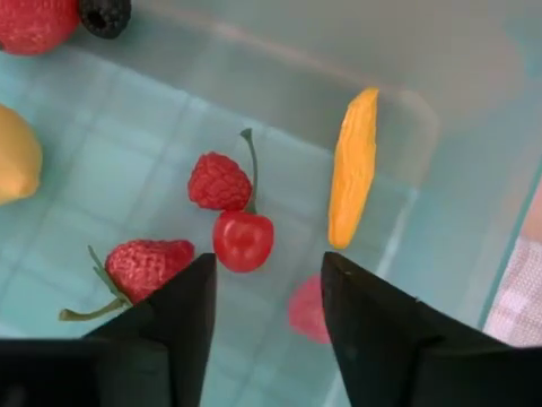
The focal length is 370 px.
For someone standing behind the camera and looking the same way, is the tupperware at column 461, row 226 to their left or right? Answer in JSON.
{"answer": "right"}
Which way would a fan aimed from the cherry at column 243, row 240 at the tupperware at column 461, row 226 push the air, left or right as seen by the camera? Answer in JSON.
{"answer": "right"}
